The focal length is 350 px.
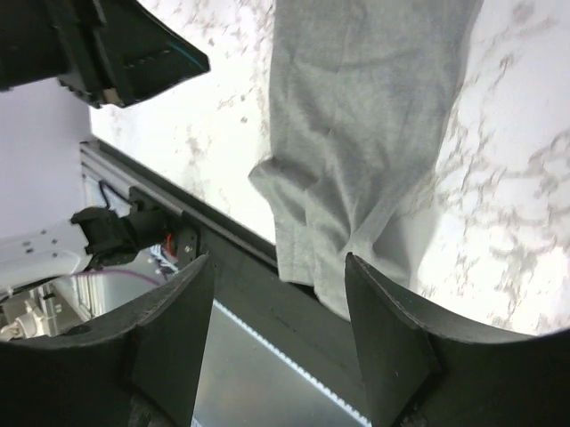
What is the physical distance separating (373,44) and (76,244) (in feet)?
1.41

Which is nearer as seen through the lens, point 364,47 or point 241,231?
point 364,47

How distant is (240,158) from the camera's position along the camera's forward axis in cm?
44.7

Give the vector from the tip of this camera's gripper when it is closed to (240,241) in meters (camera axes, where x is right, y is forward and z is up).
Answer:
(-0.058, 0.345, -0.018)

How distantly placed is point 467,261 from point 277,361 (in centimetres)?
31.2

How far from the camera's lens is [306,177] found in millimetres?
371

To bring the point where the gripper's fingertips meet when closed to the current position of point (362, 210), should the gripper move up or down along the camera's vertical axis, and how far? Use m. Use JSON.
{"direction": "up", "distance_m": 0.024}

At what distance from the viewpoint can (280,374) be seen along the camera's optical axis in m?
0.50

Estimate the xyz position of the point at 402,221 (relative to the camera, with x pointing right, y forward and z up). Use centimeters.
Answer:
(11.3, 33.0, -0.7)

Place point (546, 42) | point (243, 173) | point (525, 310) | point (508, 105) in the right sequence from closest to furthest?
1. point (546, 42)
2. point (508, 105)
3. point (525, 310)
4. point (243, 173)

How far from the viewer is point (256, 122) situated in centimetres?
41.6

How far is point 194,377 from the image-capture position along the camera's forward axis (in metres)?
0.12

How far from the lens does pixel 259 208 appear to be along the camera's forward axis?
450mm

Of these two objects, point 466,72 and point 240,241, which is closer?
point 466,72

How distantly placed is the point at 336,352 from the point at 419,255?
17.3cm

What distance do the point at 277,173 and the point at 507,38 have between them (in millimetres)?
221

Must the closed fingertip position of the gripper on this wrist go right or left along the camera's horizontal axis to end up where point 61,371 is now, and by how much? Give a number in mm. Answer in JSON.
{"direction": "left", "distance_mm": 29}

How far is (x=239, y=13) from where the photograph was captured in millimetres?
389

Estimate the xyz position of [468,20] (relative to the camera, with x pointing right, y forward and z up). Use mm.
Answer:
(137, 256, 145)

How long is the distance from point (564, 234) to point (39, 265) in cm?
53.7

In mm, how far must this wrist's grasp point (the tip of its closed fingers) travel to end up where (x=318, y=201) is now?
180

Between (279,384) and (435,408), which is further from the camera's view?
(279,384)

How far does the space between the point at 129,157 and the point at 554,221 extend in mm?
620

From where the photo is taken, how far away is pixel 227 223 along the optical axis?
1.647 feet

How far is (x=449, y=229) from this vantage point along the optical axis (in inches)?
11.99

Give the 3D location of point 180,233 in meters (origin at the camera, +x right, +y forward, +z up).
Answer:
(-0.167, 0.565, -0.031)

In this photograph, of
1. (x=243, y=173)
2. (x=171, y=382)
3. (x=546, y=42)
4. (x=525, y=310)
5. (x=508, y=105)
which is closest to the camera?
(x=171, y=382)
